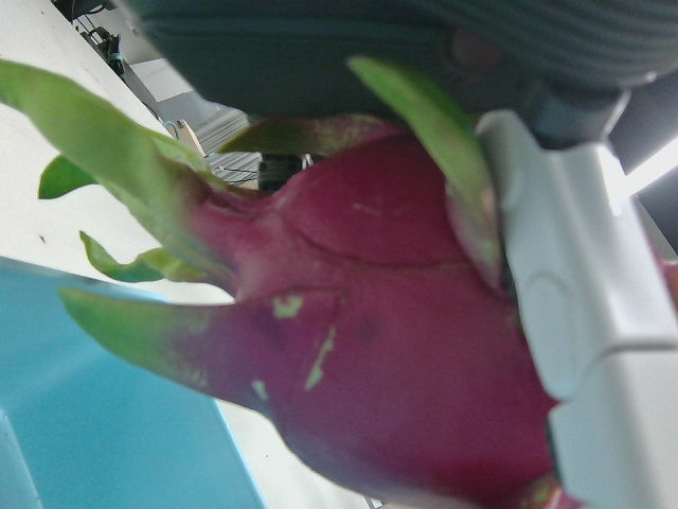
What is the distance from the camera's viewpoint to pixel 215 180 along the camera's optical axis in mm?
121

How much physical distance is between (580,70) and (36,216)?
0.44 m

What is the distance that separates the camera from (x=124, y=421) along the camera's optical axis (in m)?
0.25

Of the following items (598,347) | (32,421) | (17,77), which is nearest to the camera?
(598,347)

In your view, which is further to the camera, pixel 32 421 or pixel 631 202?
pixel 32 421

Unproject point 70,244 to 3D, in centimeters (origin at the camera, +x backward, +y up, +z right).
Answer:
(-43.6, 0.7, -24.1)

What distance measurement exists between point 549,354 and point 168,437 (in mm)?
224

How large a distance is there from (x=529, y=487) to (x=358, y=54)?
3.32 inches

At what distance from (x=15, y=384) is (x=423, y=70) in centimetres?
27.0

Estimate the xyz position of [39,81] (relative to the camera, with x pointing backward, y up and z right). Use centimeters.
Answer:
(-11.4, 4.0, -7.0)

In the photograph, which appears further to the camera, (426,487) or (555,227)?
(426,487)

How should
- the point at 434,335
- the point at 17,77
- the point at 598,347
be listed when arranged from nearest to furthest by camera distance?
the point at 598,347 → the point at 434,335 → the point at 17,77

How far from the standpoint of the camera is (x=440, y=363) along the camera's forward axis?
0.09 m

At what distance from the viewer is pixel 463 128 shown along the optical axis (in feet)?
0.27

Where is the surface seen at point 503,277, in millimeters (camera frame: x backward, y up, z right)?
(-87, -4, 29)

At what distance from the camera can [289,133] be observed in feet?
0.37

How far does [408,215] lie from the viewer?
93 mm

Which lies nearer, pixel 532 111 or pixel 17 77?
pixel 532 111

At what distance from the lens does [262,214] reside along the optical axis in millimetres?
107

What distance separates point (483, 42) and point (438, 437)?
68 millimetres

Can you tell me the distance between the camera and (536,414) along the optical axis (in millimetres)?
88

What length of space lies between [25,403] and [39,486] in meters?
0.04

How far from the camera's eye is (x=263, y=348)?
10.0 cm
